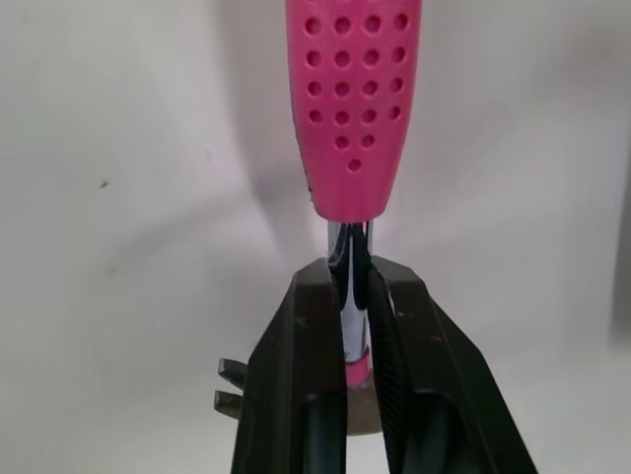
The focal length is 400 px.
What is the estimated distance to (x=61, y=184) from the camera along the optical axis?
0.315 ft

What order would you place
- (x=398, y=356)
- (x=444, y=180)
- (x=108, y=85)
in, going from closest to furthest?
(x=398, y=356) → (x=108, y=85) → (x=444, y=180)

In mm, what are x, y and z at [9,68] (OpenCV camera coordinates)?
(-64, -35, 82)

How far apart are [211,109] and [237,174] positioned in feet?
0.056

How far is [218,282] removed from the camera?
11.7 cm

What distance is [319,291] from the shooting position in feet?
0.254

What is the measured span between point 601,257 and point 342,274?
3.82 inches

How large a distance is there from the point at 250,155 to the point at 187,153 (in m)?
0.015

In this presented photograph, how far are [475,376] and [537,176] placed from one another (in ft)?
0.240

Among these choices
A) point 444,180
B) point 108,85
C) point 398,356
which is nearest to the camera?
point 398,356

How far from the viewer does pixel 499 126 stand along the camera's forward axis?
102mm

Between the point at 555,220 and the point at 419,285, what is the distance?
0.070m

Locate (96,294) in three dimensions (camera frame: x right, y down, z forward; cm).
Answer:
(-6.3, 1.7, 11.3)

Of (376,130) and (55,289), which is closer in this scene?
(376,130)

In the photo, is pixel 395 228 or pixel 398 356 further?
pixel 395 228

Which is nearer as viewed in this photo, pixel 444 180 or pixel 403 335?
pixel 403 335

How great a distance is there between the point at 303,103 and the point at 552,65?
67 millimetres

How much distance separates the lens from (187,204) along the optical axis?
0.340 ft

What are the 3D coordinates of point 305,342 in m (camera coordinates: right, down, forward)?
(-0.002, 0.017, 0.065)

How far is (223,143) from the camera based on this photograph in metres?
0.096

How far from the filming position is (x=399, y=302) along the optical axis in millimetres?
74

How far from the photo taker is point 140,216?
103mm

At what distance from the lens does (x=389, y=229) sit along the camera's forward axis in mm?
113
